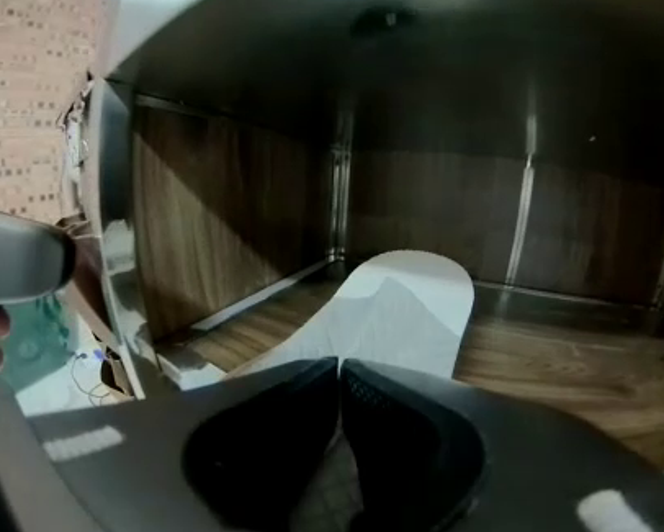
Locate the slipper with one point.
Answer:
(399, 308)

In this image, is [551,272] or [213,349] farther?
[551,272]

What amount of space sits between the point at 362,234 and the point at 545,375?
40.8 centimetres

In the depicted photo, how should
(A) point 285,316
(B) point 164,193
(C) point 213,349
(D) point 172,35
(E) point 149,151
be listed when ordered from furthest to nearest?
(A) point 285,316 → (C) point 213,349 → (B) point 164,193 → (E) point 149,151 → (D) point 172,35

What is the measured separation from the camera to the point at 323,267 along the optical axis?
0.474 meters

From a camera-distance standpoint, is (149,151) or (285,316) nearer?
(149,151)

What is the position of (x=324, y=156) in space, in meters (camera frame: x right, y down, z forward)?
(-0.016, -0.212, 0.450)

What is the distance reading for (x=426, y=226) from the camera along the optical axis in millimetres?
457

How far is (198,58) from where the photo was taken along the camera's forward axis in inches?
4.43

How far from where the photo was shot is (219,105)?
20.3 centimetres

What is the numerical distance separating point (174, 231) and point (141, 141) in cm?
8.9

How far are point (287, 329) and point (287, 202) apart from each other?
20.1 centimetres

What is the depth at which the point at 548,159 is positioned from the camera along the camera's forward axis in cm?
30.8

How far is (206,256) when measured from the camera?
26.3 centimetres

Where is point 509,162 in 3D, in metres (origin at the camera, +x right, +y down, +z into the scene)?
(0.314, -0.177, 0.353)

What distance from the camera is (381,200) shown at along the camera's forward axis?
48.4 centimetres

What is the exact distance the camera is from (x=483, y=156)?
14.60 inches

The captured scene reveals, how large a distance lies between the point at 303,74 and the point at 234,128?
142 mm
